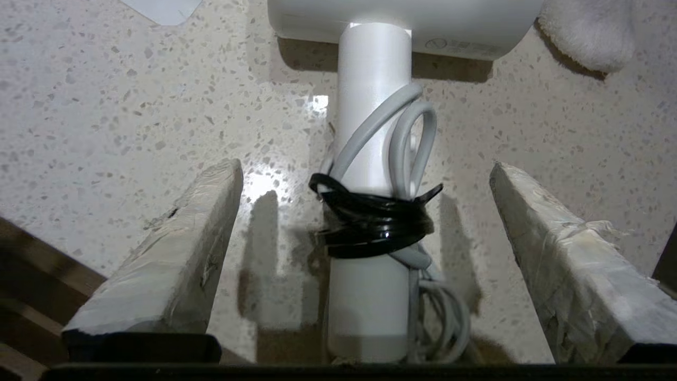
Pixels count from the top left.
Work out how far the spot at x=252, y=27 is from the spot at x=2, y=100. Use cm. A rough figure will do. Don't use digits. Thirteen centimetres
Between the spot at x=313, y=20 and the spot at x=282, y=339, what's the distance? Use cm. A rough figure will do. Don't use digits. Fifteen centimetres
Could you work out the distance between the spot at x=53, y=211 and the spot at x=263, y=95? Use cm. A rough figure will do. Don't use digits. Eleven centimetres
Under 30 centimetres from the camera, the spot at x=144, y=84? Yes
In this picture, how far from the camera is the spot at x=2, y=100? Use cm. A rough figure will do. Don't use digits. Sixteen centimetres
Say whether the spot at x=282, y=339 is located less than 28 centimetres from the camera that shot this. Yes
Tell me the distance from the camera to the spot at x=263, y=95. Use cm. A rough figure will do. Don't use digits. Eighteen centimetres
